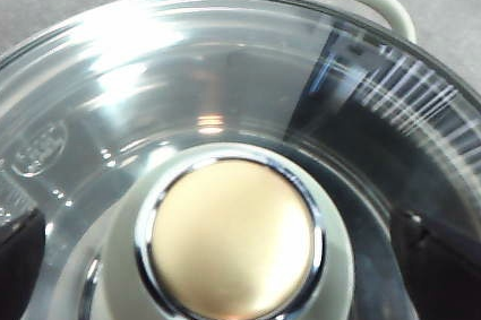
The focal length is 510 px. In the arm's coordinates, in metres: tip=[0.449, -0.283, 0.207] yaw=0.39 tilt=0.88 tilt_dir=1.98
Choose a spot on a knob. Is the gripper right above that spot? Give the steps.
Knob: at (232, 248)
Where the gripper would land: (218, 223)
Gap right in the image ≈ 0.003 m
Gap up in the image ≈ -0.008 m
Image right, in the arm's axes = (cos(yaw), sin(yaw)) = (cos(0.39), sin(0.39)) = (0.925, 0.380)
Image up, in the arm's axes = (-sin(yaw), cos(yaw)) = (-0.380, 0.925)
Move = gap right × image right + gap up × image up = 0.003 × (0.925, 0.380) + (-0.008) × (-0.380, 0.925) = (0.006, -0.006) m
Target = tip + move = (0.449, -0.283) + (0.006, -0.006) = (0.455, -0.289) m
Distance to move = √(0.006² + (-0.006)²) = 0.008 m
Lined up (within 0.02 m)? 0.008 < 0.02, so yes
